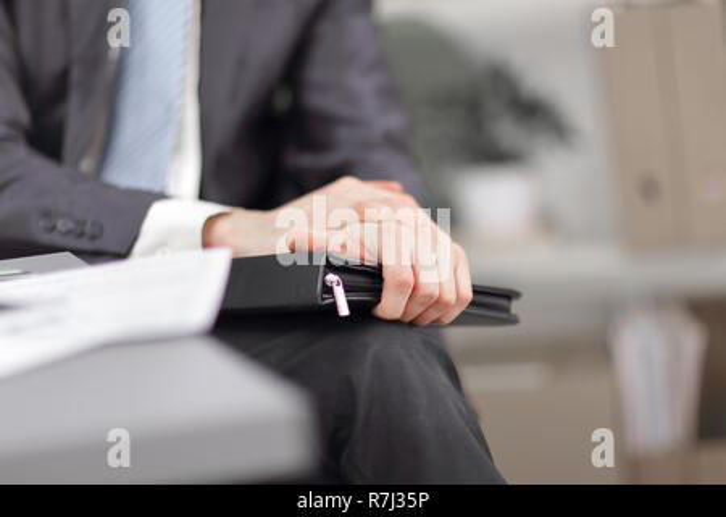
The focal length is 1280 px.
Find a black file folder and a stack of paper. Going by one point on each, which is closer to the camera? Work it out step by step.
Black file folder: pixel (333, 290), depth ≈ 97.5 cm
Stack of paper: pixel (659, 375), depth ≈ 255.3 cm
Depths: 97.5 < 255.3
Closer to the camera: black file folder
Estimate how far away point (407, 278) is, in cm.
103.2
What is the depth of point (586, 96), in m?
3.17
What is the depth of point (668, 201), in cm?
263.3
